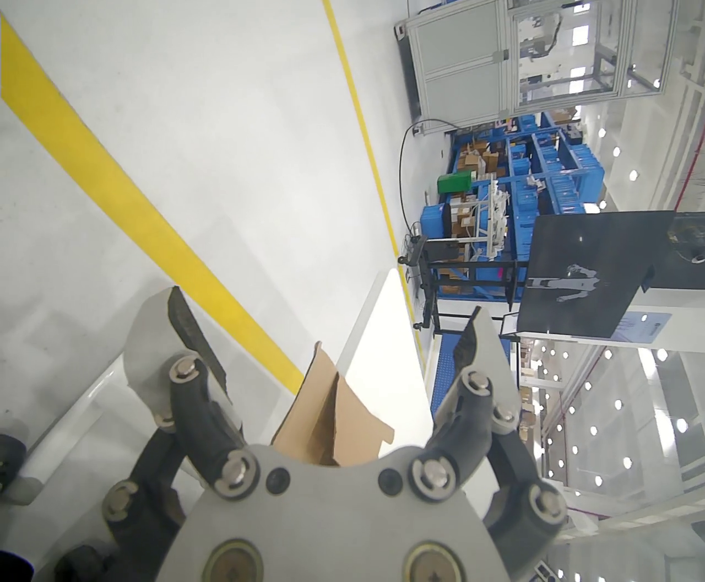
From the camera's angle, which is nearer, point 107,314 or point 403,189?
point 107,314

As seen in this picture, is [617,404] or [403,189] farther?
[617,404]

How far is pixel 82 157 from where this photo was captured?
51.9cm

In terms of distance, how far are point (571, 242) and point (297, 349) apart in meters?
2.181

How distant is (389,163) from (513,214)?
7.117 ft

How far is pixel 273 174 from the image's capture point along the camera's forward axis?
1.003 metres

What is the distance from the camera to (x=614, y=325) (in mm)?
2154

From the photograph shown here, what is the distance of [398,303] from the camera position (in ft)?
1.227

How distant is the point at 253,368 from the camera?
3.169 ft

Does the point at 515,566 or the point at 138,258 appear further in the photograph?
the point at 138,258

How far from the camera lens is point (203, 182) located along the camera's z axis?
0.759m

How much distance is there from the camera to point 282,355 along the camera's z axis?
110.8 cm

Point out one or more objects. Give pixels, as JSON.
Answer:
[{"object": "carton", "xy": [330, 420]}]

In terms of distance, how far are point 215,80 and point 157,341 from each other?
1.006 metres

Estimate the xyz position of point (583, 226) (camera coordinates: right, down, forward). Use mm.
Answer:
(1794, -505, 1816)

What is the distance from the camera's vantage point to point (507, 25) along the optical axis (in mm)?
1935

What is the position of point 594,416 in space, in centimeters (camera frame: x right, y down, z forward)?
(558.4, 262.6, 531.1)

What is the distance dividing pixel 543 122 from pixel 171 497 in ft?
26.145
